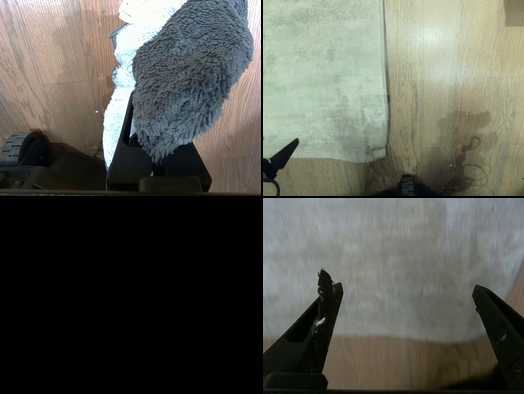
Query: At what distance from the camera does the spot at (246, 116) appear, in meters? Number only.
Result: 0.522
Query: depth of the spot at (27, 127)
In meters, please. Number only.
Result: 0.537
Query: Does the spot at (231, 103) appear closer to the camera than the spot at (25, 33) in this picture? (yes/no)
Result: No
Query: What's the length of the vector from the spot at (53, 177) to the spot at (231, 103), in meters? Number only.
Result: 0.498
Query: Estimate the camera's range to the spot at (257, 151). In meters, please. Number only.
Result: 0.575
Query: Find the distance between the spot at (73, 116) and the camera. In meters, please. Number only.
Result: 0.519
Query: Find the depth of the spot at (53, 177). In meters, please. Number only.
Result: 0.342
